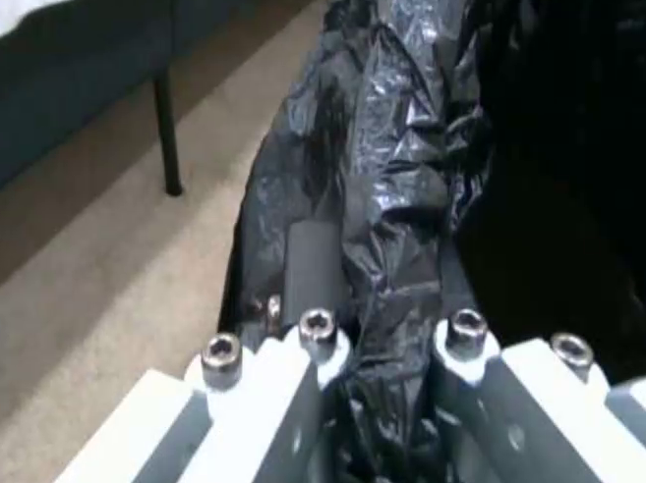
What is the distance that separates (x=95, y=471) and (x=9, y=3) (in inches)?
16.85

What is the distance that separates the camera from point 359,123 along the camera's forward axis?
0.364 feet

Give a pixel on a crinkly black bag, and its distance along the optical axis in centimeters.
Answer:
(436, 78), 11.4 centimeters

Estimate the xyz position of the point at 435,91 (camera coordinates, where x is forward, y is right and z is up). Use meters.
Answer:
(0.113, 0.027, 0.027)

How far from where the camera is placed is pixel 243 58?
108.5cm

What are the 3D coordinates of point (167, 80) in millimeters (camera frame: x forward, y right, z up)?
(698, -229, 180)

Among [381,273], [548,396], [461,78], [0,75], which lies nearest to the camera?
[548,396]

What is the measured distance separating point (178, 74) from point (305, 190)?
0.950 metres

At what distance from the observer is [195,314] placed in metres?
0.646

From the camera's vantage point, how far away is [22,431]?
52.8cm

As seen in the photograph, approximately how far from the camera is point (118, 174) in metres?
0.794

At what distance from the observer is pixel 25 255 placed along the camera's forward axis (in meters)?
0.669

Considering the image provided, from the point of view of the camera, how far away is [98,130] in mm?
857

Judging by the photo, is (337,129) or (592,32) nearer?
(337,129)

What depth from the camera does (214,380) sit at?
0.088 metres

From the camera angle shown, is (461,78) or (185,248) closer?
(461,78)

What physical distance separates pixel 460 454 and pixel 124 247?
0.686 metres

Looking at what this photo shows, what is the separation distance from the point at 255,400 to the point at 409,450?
3.2 cm
